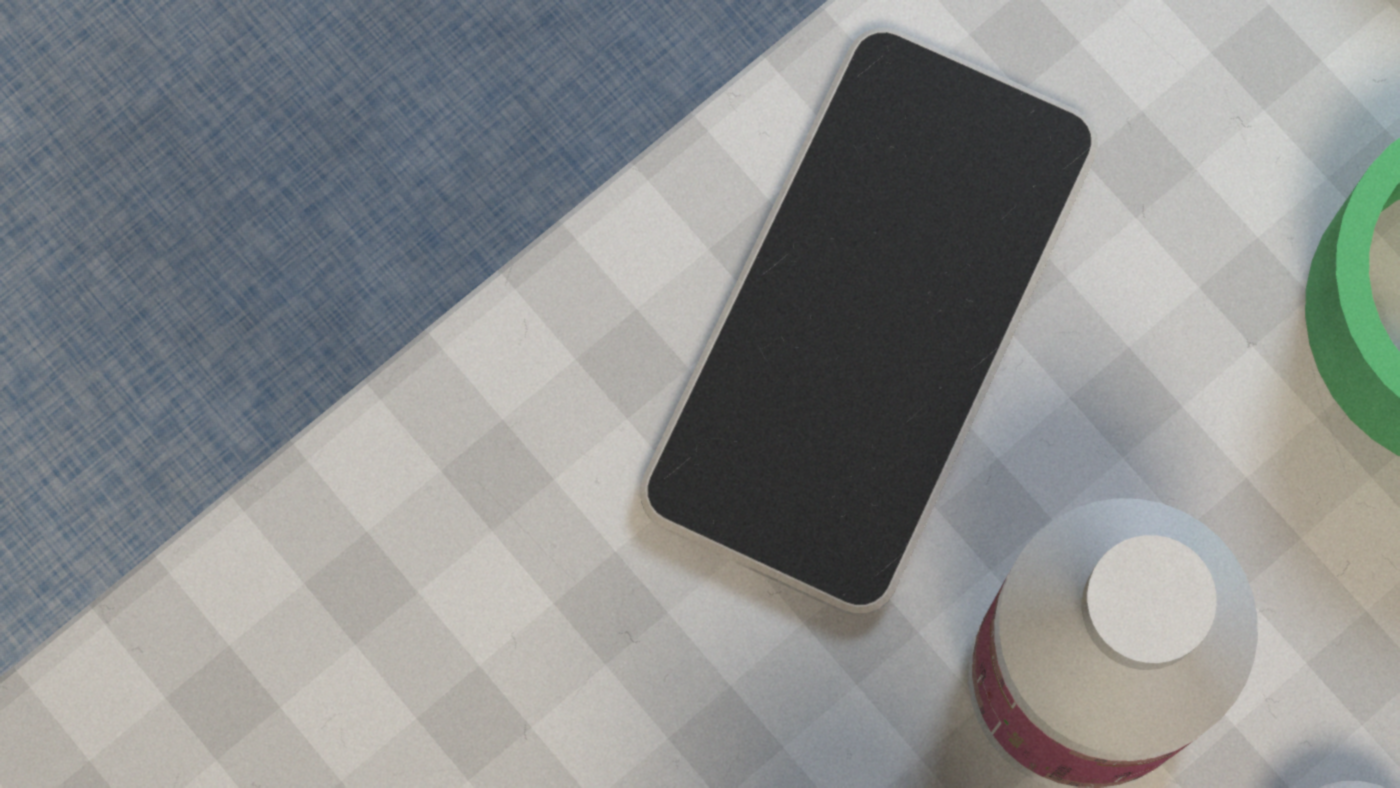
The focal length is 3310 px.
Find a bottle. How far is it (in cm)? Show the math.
Pixel: (1112, 644)
Edge pixels: (1028, 544), (1188, 744)
Apparent span = sqrt((1188 - 1028)^2 + (744 - 544)^2) = 256 px
Actual span: about 6.2 cm
Distance from the camera = focal length * actual span / apparent span = 3310 * 6.2 / 256 = 80.2 cm
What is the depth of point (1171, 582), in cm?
76.9
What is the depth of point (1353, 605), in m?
0.92
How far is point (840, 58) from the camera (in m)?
0.95
